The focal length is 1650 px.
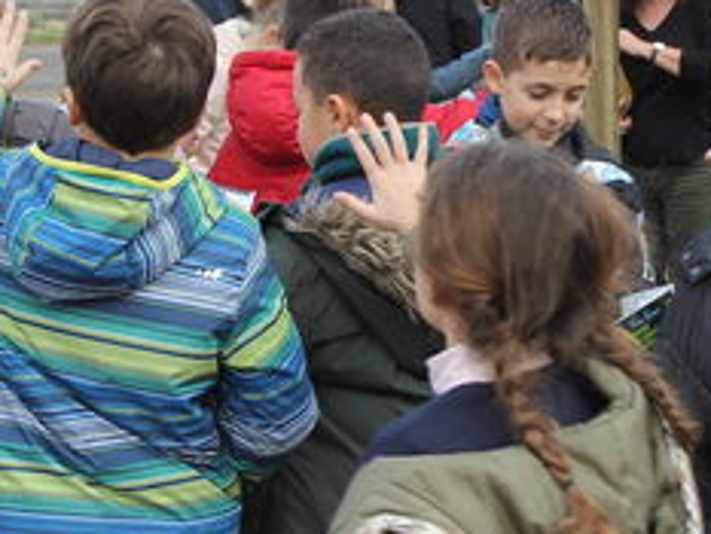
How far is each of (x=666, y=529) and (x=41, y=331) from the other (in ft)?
3.14

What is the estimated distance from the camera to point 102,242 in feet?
7.76

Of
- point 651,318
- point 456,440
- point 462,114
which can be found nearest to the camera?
point 456,440

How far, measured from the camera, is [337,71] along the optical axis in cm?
304

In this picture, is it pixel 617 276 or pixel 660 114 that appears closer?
pixel 617 276

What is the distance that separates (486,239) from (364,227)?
49 centimetres

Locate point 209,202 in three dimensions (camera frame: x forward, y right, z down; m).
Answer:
(2.54, -0.23, -0.10)

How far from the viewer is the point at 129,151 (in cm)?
255

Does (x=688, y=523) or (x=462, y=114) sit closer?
(x=688, y=523)

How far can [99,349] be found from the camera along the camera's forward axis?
247 cm

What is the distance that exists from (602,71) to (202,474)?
222cm

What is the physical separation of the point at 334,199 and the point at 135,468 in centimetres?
54

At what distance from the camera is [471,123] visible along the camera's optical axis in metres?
4.13

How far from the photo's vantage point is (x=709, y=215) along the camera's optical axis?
5.50 metres

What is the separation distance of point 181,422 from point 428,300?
51 centimetres

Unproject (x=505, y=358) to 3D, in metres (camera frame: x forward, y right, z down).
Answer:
(2.19, 0.20, 0.12)

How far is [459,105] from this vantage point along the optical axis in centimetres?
450

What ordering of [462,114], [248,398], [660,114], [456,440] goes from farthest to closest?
1. [660,114]
2. [462,114]
3. [248,398]
4. [456,440]

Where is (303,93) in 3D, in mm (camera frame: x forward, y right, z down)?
(3084, -98, -327)

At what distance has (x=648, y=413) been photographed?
7.43ft

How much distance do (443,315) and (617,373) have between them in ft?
0.82

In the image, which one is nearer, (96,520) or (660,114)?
(96,520)

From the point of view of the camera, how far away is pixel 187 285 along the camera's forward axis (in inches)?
97.4
